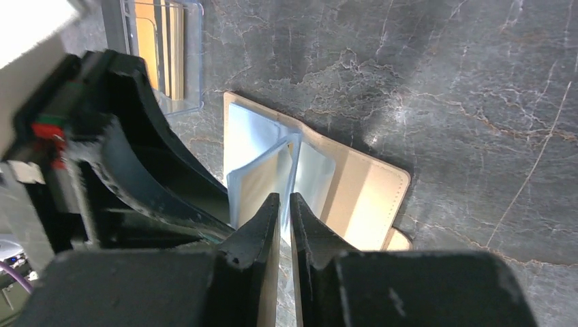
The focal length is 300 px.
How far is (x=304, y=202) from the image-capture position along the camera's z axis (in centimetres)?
12.5

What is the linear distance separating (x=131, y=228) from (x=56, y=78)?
7.1 centimetres

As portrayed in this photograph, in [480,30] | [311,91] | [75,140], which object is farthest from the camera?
[311,91]

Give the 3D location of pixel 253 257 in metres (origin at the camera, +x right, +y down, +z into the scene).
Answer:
(-0.008, 0.022, 0.071)

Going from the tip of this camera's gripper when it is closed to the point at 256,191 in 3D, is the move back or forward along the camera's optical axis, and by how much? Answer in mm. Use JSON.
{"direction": "forward", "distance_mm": 32}

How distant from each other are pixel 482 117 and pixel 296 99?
0.361ft

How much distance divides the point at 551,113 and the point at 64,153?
0.181m

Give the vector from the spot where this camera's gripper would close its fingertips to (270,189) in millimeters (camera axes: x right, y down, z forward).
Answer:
(-10, -1, 43)

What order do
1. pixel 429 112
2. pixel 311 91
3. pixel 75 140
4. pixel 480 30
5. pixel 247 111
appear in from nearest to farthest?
pixel 75 140 → pixel 480 30 → pixel 429 112 → pixel 311 91 → pixel 247 111

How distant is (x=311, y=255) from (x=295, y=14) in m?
0.159

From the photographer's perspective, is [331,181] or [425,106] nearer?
[425,106]

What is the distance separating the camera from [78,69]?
12.4 cm

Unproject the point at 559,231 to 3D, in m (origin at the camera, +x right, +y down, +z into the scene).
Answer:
(0.118, 0.029, 0.127)

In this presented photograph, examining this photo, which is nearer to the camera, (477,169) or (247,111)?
(477,169)

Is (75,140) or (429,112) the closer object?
(75,140)

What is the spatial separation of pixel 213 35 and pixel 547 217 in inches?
9.56

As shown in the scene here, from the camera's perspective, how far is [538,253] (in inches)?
5.30

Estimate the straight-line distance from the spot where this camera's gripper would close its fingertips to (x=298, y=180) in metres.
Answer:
0.071

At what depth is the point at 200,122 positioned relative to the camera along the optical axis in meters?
0.288

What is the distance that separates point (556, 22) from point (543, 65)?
0.049ft

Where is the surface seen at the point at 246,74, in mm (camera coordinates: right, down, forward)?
(-32, -69, 226)

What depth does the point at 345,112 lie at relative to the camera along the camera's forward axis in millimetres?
179

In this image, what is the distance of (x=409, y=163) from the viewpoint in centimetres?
16.2

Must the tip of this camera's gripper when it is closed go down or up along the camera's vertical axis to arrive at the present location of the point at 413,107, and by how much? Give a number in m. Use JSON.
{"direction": "up", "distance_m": 0.047}

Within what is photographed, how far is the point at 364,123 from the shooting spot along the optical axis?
17.3 centimetres

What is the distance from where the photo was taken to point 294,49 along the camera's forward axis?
190 mm

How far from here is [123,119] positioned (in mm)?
140
